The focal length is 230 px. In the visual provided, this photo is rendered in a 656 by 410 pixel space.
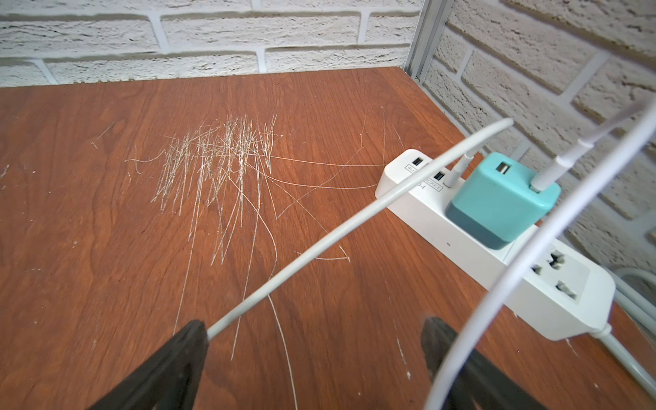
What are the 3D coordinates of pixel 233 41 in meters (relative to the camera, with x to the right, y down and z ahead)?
(-0.130, -0.231, 0.356)

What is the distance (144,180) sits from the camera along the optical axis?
230 millimetres

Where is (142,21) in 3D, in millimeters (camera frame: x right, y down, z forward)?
(-241, -232, 316)

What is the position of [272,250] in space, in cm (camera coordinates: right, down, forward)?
(-3.7, 3.7, 18.7)

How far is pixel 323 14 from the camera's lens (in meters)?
0.36

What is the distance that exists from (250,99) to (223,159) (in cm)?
12.7

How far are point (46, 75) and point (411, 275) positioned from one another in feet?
1.77

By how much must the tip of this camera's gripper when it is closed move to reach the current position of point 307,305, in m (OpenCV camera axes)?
(-0.008, 0.018, 0.067)

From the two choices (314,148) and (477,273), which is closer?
(477,273)

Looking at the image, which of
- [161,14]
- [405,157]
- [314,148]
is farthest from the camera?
[161,14]

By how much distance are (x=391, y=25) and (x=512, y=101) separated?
226mm

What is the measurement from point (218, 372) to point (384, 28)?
0.48 meters

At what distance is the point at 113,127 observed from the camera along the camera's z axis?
0.28 m

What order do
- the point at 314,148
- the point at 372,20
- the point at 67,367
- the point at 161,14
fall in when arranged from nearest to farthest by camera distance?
the point at 67,367
the point at 314,148
the point at 161,14
the point at 372,20

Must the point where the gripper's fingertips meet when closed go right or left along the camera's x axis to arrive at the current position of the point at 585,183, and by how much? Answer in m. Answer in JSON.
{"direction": "right", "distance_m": 0.063}

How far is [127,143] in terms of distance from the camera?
10.40 inches

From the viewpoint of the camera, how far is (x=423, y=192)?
196 mm

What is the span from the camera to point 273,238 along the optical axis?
193mm

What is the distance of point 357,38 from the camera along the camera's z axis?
0.39m

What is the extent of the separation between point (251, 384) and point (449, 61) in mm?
487

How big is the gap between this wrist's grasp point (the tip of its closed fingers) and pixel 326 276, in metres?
0.08

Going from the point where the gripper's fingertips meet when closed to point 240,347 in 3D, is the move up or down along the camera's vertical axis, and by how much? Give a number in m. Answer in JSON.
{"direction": "down", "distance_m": 0.035}

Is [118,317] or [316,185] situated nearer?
[118,317]

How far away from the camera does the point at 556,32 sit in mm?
243

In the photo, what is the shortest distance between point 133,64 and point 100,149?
167 millimetres

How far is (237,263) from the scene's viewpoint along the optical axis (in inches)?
7.06
